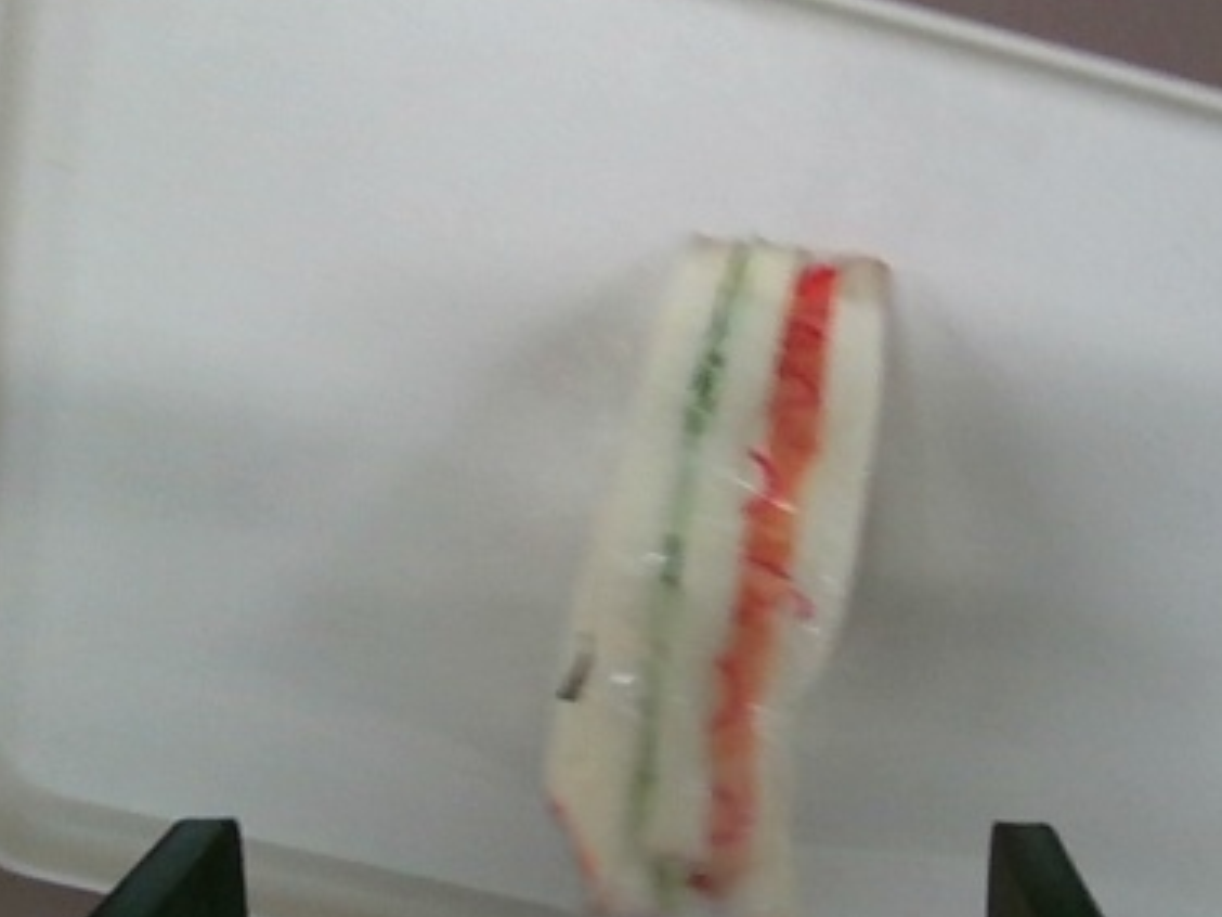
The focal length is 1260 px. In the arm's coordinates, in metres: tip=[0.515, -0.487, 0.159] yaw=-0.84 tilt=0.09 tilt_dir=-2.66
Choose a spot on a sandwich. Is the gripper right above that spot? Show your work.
Sandwich: at (729, 583)
Where the gripper would land: (669, 571)
Offset right in the picture: about 0.012 m
Offset up in the picture: about -0.001 m
Picture right, in the arm's axes = (cos(yaw), sin(yaw)) = (cos(-0.84), sin(-0.84)) = (0.667, -0.745)
Picture up, in the arm's axes = (-sin(yaw), cos(yaw)) = (0.745, 0.667)
Move = offset right * picture right + offset up * picture up = 0.012 * (0.667, -0.745) + (-0.001) * (0.745, 0.667) = (0.007, -0.010) m
Goal = tip + move = (0.515, -0.487) + (0.007, -0.010) = (0.522, -0.497) m
Distance to move = sqrt(0.007^2 + (-0.010)^2) = 0.012 m
Lined up (within 0.02 m)? 0.012 < 0.02, so yes
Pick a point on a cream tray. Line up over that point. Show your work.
Cream tray: at (261, 225)
Where the gripper would land: (669, 571)
Offset right in the picture: about -0.098 m
Offset up in the picture: about 0.066 m
Picture right, in the arm's axes = (cos(yaw), sin(yaw)) = (cos(-0.84), sin(-0.84)) = (0.667, -0.745)
Picture up, in the arm's axes = (-sin(yaw), cos(yaw)) = (0.745, 0.667)
Move = offset right * picture right + offset up * picture up = -0.098 * (0.667, -0.745) + 0.066 * (0.745, 0.667) = (-0.016, 0.117) m
Goal = tip + move = (0.515, -0.487) + (-0.016, 0.117) = (0.499, -0.370) m
Distance to move = sqrt((-0.016)^2 + 0.117^2) = 0.118 m
Lined up to begin with (within 0.02 m)? 0.118 >= 0.02, so no
